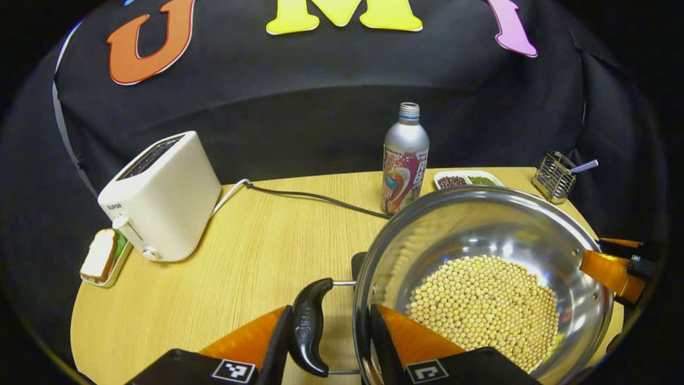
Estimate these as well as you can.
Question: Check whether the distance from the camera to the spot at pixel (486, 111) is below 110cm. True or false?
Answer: True.

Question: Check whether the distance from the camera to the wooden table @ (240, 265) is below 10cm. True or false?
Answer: False.

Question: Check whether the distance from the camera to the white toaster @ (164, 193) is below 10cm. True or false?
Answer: False.

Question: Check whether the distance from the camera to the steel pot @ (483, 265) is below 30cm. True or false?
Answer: True.

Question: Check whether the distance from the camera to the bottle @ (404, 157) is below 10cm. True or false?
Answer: False.

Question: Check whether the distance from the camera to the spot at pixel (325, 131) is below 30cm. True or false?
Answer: False.

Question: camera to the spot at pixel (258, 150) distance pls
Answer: 52.1cm.

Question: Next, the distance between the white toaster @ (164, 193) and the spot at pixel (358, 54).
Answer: 47.1cm.

